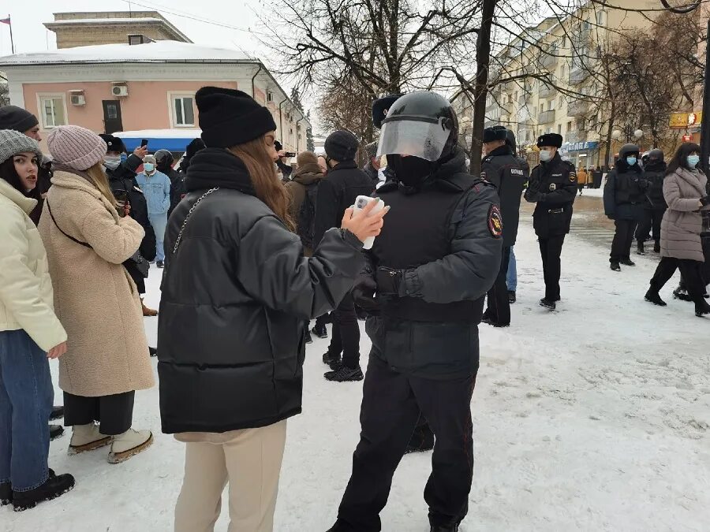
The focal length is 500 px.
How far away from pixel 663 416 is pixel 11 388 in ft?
12.9

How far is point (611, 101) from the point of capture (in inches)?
273

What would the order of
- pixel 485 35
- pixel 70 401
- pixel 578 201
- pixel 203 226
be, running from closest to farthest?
pixel 203 226 < pixel 70 401 < pixel 485 35 < pixel 578 201

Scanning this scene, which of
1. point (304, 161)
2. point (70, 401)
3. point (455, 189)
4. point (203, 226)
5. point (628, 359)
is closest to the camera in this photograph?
point (203, 226)

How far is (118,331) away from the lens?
111 inches

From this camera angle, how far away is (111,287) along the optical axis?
2.78 m

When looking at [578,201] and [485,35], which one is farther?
[578,201]

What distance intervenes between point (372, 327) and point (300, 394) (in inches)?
25.8

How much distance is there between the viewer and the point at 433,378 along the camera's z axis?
2.09 metres

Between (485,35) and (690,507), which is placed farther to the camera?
(485,35)

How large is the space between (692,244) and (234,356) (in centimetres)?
582

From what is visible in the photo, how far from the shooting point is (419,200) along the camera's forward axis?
2.13 meters

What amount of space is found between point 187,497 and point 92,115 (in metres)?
30.2

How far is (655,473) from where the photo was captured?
110 inches

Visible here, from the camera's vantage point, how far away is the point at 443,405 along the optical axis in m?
2.10

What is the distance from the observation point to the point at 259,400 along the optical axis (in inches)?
63.5

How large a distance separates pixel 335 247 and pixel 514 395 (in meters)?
2.78

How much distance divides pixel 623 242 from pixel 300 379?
8297 mm

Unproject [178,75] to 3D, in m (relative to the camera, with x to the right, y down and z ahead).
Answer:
(-9.42, -10.20, 26.86)

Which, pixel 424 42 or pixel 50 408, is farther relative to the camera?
pixel 424 42

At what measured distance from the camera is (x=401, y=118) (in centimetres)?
215

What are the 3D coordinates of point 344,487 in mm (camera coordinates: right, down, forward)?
(-58, 1214, 2752)

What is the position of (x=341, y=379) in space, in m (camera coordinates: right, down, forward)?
(-0.11, 0.94, 4.17)
